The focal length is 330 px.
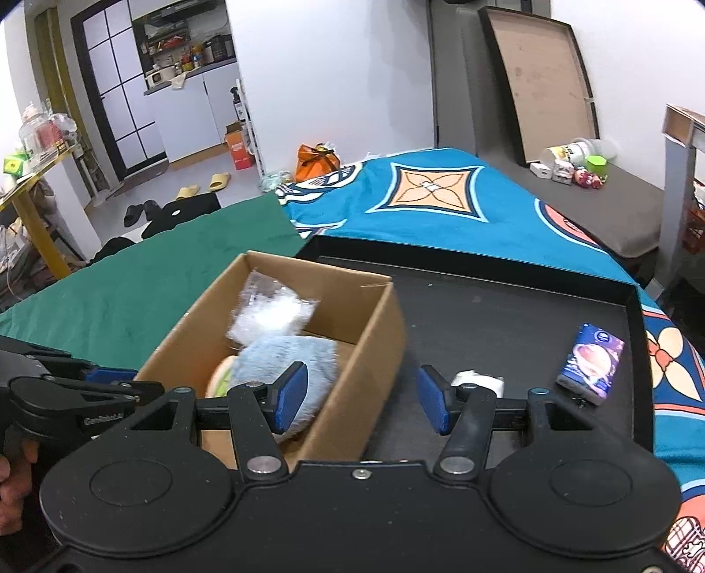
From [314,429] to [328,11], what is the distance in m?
1.536

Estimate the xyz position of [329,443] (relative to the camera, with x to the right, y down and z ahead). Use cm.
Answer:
(-1.9, 8.7, 17.3)

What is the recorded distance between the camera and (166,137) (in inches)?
81.29

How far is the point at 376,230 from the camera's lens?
46.9cm

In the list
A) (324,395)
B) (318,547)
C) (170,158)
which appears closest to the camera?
(318,547)

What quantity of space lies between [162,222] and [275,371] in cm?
117.5

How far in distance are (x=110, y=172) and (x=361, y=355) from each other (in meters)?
3.355

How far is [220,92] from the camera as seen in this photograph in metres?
1.972

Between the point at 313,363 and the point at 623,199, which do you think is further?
the point at 623,199

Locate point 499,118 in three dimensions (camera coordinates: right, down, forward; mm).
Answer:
(318, -399, 640)

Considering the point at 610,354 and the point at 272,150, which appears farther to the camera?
the point at 272,150

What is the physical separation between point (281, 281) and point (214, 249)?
0.910 feet

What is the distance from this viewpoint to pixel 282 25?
3.331 feet

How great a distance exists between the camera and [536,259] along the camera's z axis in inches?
14.77

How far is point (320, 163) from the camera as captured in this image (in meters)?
1.306

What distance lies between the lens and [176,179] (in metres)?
2.089

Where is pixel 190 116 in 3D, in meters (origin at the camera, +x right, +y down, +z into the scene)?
(-1.326, -1.338, 2.019)

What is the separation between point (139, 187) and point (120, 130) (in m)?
0.722

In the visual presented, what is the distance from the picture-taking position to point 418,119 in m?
1.501

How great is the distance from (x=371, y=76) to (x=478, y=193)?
3.786 feet

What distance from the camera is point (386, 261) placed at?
15.69 inches

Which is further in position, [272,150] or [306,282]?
[272,150]

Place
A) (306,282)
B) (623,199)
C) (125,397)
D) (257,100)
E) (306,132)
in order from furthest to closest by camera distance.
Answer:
(306,132), (257,100), (623,199), (306,282), (125,397)
